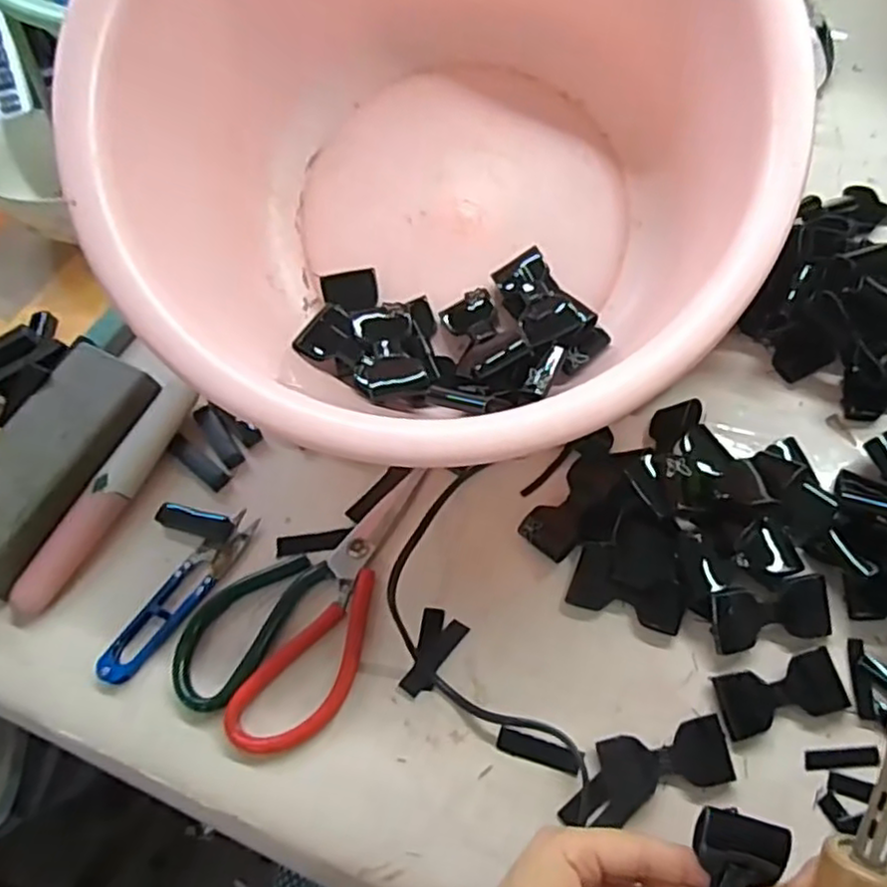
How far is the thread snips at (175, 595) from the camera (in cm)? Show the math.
Edge pixels: (192, 509), (117, 687)
Physical span ~ 11.4 cm
Span in pixels = sqrt((192 - 117)**2 + (687 - 509)**2) = 193 px
Focal length ~ 690 px
Depth = focal length * physical span / span in pixels = 690 * 11.4 / 193 = 40.8 cm
